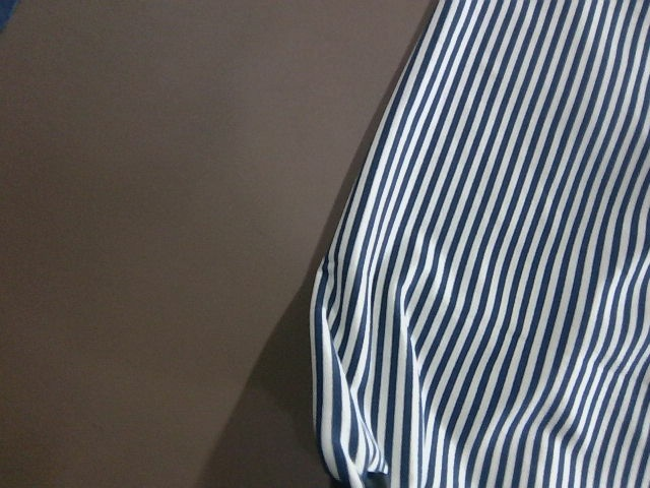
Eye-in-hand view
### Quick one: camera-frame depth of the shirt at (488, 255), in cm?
22.5 centimeters

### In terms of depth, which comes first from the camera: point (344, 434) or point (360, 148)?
Point (344, 434)

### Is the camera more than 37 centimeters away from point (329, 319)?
No

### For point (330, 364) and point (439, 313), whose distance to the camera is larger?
Point (439, 313)

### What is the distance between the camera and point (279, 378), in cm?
20.8 centimeters

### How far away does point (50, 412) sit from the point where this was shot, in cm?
20.3 centimeters

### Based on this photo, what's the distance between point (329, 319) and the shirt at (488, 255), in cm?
8.3 centimeters

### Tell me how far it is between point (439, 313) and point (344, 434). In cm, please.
7.4 centimeters

